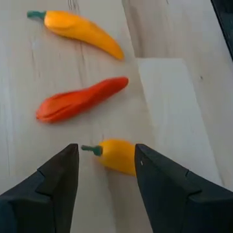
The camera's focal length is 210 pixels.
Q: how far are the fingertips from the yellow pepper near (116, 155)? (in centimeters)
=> 1.0 centimeters
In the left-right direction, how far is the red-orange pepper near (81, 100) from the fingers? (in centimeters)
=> 1.5 centimeters to the left
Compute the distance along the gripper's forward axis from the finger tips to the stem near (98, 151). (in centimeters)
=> 1.0 centimeters
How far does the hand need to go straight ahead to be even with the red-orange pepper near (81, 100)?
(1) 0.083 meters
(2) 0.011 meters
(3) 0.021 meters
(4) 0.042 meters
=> (3)
